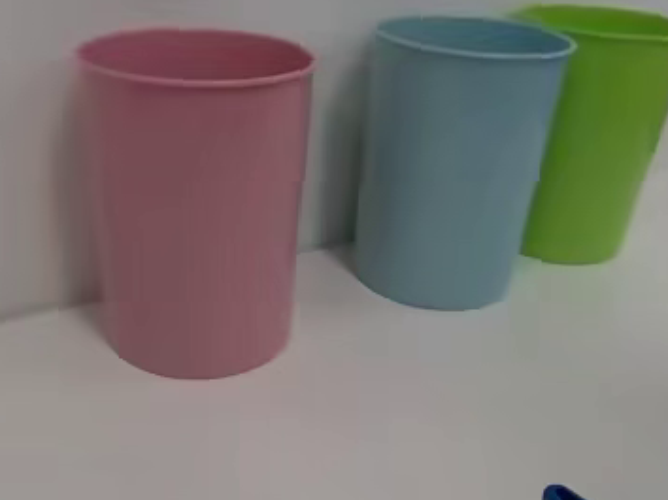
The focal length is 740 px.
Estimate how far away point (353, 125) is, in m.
0.70
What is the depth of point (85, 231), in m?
0.61
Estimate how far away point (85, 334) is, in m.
0.60
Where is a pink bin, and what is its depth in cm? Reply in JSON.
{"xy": [199, 170], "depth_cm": 46.7}
